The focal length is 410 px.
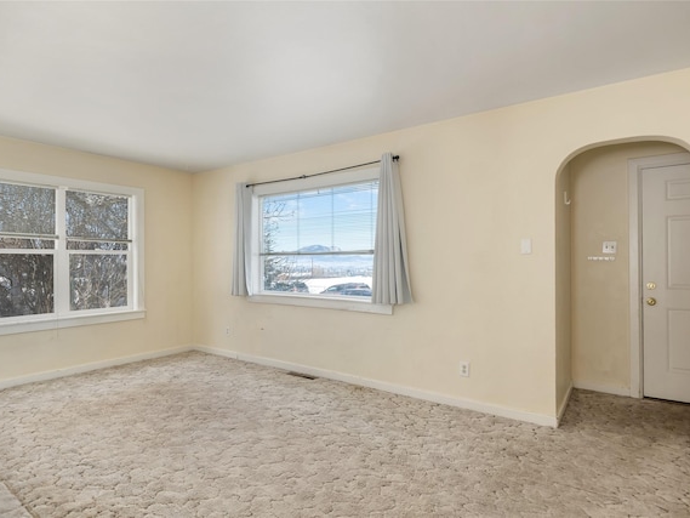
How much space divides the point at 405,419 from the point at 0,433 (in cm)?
297

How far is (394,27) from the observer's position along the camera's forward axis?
6.95 feet

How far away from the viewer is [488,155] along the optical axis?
3.32m

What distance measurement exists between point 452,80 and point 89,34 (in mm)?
2157

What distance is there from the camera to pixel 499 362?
3.28 meters

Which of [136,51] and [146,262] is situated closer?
[136,51]

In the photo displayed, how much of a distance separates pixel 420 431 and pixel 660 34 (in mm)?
2842

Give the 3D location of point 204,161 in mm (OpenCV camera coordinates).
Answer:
(-1718, -1186, 5035)

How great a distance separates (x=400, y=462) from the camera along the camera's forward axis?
2.53 meters

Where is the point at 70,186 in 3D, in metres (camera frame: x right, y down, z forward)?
(-2.99, -0.79, 4.52)

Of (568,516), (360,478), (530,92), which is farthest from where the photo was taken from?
(530,92)

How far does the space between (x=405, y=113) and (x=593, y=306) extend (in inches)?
100.0

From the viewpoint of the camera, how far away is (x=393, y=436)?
114 inches

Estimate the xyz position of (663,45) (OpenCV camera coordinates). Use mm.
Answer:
(1803, -1206, 2276)

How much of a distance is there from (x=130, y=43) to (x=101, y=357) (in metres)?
3.79

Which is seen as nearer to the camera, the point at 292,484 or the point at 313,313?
the point at 292,484

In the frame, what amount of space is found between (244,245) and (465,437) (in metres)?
3.23

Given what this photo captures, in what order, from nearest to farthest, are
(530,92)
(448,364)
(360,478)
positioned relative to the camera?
(360,478) → (530,92) → (448,364)

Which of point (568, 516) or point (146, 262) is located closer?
point (568, 516)

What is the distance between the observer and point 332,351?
434cm

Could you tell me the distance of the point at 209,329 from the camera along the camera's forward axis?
5.55 m

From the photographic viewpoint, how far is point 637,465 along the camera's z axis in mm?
2446

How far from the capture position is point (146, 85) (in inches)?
111
